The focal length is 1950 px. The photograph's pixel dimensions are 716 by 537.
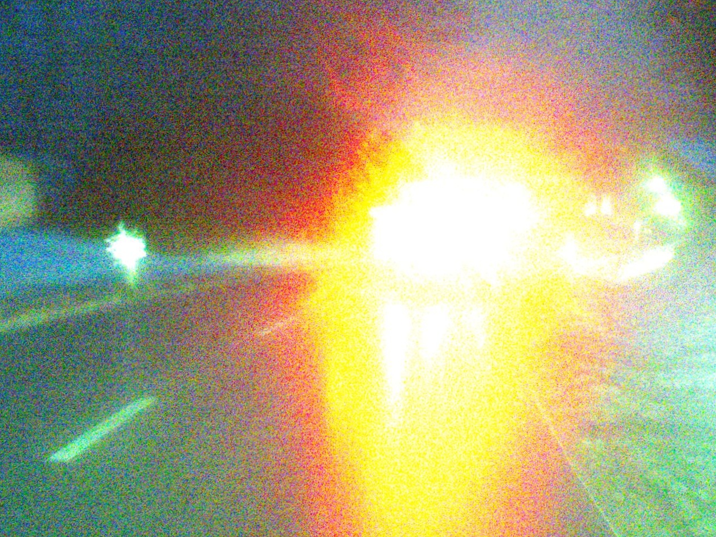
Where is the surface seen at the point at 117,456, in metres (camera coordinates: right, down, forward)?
(-1.49, 1.16, 12.13)

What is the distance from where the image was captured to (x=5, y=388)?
16305mm

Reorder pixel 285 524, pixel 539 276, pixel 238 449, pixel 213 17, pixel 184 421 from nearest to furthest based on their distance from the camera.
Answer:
pixel 285 524
pixel 238 449
pixel 184 421
pixel 539 276
pixel 213 17

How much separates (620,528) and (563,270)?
24.2 metres

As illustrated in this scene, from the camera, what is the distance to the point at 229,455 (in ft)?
39.7

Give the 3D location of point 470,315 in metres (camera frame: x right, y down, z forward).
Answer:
(1.93, 0.79, 33.36)

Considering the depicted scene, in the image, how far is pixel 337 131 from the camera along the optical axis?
66856 millimetres

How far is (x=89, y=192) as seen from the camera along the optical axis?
52.4 m

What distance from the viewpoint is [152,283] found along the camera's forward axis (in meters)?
34.6

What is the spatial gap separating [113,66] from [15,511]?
42.2 metres

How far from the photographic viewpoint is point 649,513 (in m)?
9.84

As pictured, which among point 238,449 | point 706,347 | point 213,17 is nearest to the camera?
point 238,449

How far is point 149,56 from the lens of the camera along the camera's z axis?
51532 mm

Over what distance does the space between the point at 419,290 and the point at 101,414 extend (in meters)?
20.0

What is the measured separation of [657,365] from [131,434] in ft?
24.2

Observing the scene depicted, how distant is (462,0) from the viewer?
63383 mm

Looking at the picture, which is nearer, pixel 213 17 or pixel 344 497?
pixel 344 497

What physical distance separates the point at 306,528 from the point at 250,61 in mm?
43722

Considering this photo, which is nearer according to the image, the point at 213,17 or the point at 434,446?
the point at 434,446

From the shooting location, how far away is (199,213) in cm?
5279

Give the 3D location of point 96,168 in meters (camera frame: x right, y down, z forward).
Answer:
(-6.93, -2.63, 51.71)

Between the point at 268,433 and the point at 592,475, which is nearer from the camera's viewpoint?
the point at 592,475

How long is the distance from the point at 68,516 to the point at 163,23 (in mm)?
43484
